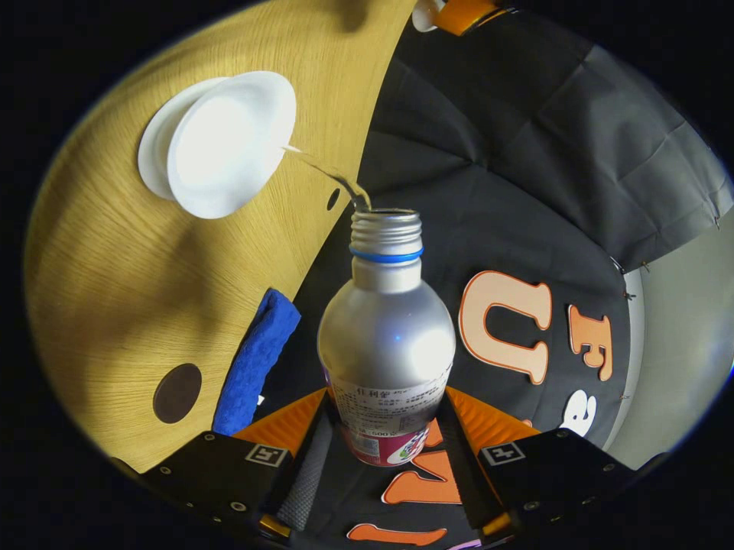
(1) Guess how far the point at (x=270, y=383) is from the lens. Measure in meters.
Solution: 0.492 meters
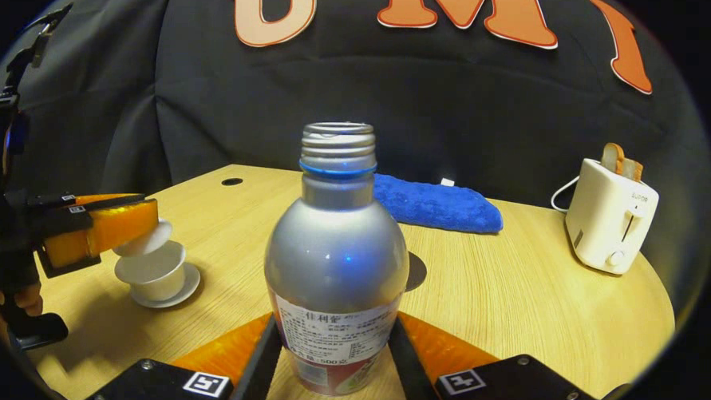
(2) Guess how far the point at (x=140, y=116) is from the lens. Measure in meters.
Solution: 0.568 meters
